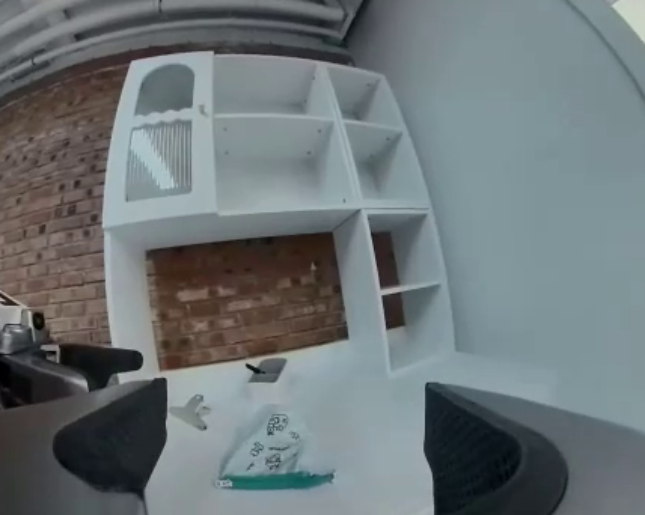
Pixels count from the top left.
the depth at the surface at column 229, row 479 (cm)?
About 22.9 cm
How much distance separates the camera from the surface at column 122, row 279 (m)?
About 0.467 m
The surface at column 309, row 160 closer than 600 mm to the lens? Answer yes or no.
No
